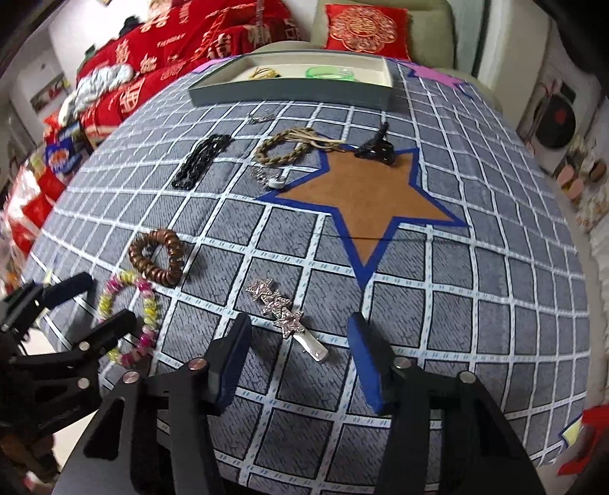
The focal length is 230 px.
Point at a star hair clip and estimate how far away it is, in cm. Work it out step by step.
Location: (278, 305)
Opposite edges: (280, 328), (301, 311)
Span in pixels = √((301 - 280)² + (328 - 311)²) = 27 px
Physical span ≈ 1.6 cm
Depth = focal length × physical span / span in pixels = 230 × 1.6 / 27 = 13.6 cm
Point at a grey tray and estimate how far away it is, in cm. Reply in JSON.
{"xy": [227, 85], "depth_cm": 24.3}
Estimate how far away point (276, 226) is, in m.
0.161
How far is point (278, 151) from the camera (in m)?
0.201
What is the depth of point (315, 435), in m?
0.100
